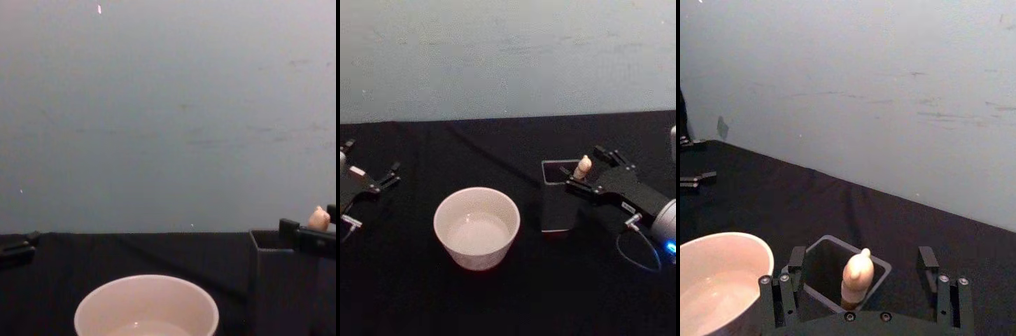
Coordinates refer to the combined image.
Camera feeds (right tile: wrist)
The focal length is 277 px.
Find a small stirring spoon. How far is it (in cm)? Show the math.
Pixel: (857, 276)
Edges: (842, 276), (872, 280)
Span in pixels = sqrt((872 - 842)^2 + (280 - 276)^2) = 30 px
Physical span: about 1.7 cm
Distance from the camera = focal length * physical span / span in pixels = 277 * 1.7 / 30 = 15.7 cm
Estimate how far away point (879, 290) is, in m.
0.180
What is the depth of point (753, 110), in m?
0.692
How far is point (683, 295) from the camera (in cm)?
29.6
